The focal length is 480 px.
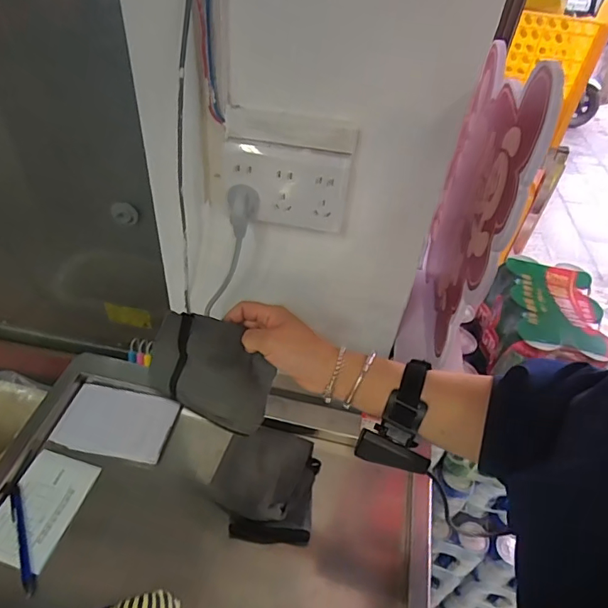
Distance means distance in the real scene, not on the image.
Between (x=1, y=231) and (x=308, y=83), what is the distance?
1.51 meters

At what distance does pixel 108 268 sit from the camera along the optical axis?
1.25 metres

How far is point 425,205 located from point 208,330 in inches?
12.25

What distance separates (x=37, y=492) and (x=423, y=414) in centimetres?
48.7

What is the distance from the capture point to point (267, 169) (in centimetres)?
50.2

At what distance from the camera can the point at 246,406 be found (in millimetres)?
541

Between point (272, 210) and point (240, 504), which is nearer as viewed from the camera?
point (272, 210)

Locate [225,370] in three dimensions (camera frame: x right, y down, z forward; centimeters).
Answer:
(-8.4, 7.1, 50.6)

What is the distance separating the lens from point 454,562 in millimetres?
875

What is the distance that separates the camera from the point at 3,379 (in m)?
0.98

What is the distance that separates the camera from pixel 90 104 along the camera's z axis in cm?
180.1

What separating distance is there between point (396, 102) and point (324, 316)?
319 mm

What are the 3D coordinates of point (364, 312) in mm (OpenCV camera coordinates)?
(83, 12, 655)

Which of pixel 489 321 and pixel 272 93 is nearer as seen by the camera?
pixel 272 93

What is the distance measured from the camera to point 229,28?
0.43 meters

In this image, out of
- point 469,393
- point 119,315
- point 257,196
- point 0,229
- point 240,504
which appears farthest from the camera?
point 0,229

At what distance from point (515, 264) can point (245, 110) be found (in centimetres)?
44.3

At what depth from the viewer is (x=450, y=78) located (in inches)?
16.74

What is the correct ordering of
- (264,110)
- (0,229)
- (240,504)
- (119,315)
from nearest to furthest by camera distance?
(264,110)
(240,504)
(119,315)
(0,229)

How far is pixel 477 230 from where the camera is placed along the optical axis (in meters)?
0.50

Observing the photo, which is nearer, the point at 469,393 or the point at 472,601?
the point at 469,393

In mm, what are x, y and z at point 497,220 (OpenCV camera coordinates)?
(176, -77, 436)

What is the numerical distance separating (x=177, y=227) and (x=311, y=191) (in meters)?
0.19
